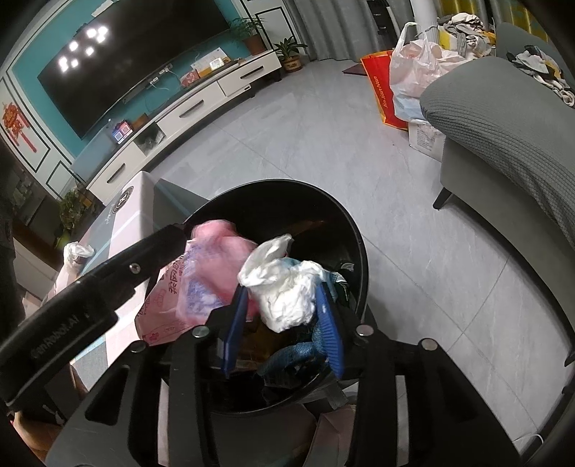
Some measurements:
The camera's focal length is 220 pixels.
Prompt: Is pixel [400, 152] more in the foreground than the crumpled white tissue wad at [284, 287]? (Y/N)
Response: N

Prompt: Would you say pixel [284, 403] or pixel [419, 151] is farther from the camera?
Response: Pixel [419, 151]

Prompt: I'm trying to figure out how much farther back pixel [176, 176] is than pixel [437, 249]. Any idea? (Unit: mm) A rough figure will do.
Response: 816 mm

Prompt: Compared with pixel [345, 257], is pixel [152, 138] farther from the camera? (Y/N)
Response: Y

